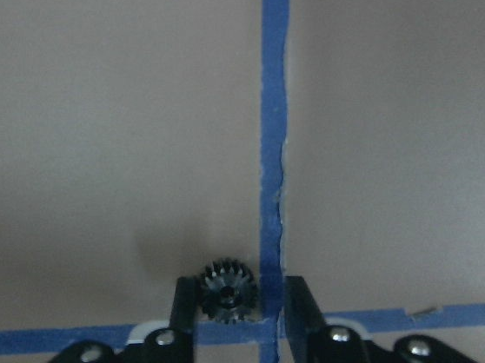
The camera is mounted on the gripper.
In reality, the small black toothed bearing gear at (x=229, y=288) is 2.1 centimeters wide.
The range from the camera to the small black toothed bearing gear at (x=229, y=288) is 14.7 centimeters.
